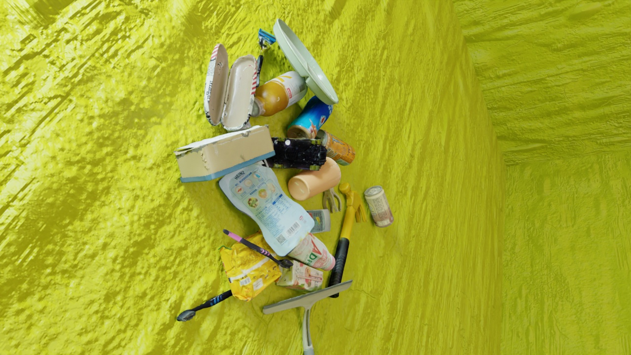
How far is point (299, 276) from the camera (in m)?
0.952
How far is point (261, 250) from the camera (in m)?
0.824
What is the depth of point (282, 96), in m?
0.927
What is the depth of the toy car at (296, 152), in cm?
97.9
